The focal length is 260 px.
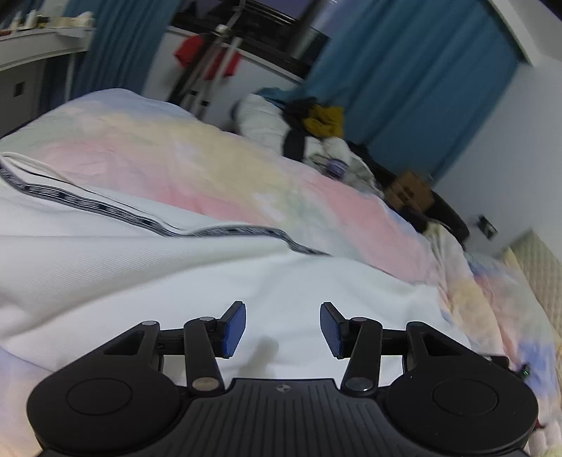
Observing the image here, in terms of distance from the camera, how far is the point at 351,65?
140.6 centimetres

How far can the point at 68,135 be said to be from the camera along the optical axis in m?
0.327

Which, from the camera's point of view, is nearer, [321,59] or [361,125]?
[321,59]

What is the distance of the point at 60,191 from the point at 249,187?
1.261 feet

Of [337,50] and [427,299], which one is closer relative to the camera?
[427,299]

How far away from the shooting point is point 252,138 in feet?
3.754

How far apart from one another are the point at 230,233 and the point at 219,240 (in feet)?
0.076

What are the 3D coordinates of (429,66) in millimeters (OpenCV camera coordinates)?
(1075, -1307, 1387)

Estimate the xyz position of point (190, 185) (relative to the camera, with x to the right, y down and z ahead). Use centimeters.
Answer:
(-16.1, -10.6, 44.4)

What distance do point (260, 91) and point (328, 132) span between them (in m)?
0.542

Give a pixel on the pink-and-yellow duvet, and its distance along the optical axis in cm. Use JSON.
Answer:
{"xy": [245, 176], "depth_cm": 57.2}

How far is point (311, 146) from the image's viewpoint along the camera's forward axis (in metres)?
1.296

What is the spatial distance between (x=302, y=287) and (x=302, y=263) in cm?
4.8

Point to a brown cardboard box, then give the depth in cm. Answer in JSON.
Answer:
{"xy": [409, 190], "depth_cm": 172.0}

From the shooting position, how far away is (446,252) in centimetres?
87.6

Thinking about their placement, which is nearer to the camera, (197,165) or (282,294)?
(282,294)

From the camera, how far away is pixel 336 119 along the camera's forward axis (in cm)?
141.0

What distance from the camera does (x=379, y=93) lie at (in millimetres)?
1558

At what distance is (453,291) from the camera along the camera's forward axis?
2.463 feet
